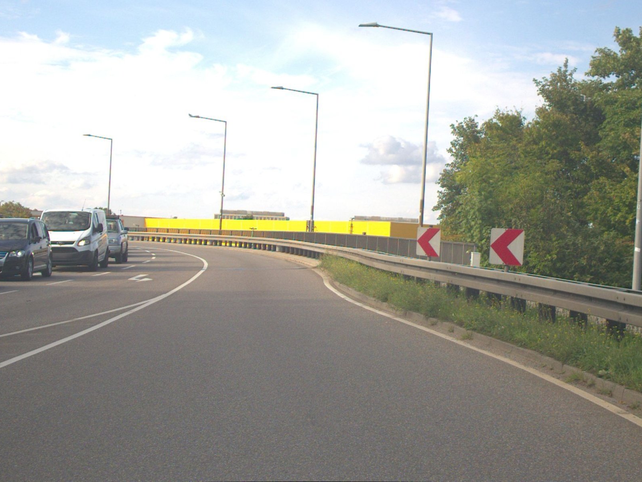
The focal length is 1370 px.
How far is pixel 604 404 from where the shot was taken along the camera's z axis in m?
11.6

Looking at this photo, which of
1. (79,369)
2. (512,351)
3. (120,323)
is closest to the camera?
(79,369)

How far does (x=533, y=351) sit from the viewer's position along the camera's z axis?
15247 mm

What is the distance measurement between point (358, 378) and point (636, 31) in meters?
38.6

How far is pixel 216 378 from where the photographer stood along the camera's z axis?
13.0 meters

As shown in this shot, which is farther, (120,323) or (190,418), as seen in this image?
(120,323)

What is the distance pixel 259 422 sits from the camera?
10.3 metres

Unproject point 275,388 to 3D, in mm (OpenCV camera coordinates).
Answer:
(-413, 1320, 12437)

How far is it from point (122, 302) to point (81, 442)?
53.7 ft

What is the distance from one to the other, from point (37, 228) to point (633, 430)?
93.7ft

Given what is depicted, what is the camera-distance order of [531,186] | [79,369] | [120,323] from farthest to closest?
[531,186] → [120,323] → [79,369]

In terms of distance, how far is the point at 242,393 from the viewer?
1202 cm

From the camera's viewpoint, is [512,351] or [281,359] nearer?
[281,359]

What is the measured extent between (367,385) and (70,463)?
15.4ft

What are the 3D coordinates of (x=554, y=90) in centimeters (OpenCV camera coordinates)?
(806, -514, 4746)

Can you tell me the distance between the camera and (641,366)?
12149 millimetres

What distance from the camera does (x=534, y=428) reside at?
10.3m

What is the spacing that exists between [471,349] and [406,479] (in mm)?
8107

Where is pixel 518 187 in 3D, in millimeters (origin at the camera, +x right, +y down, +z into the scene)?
(5188, -1402, 36163)

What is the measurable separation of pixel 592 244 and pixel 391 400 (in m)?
22.6

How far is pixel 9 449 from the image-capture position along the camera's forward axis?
9006mm

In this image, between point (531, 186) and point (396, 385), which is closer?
point (396, 385)

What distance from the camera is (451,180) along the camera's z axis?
49.3 m
